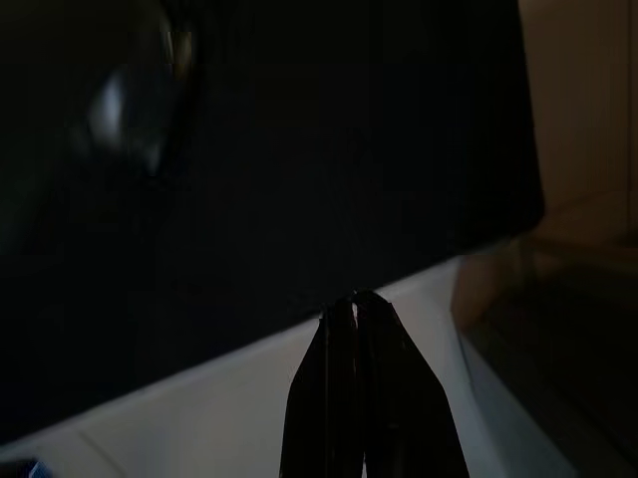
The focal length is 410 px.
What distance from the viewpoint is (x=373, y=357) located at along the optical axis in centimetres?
8.0

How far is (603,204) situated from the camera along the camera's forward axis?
2.753 feet

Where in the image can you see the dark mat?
(298, 149)

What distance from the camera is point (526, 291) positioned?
2.697 feet

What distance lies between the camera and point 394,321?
0.281 feet
